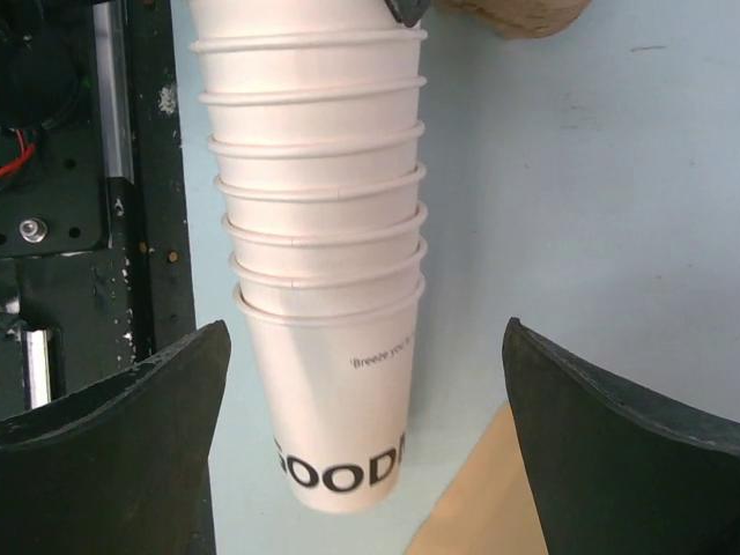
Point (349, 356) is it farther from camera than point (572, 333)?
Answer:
no
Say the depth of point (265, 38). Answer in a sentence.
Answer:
It's 16 cm away.
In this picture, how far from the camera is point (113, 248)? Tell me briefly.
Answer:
Approximately 29 cm.
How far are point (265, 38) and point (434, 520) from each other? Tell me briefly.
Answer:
roughly 27 cm
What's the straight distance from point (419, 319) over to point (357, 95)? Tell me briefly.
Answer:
About 17 cm, straight-line.
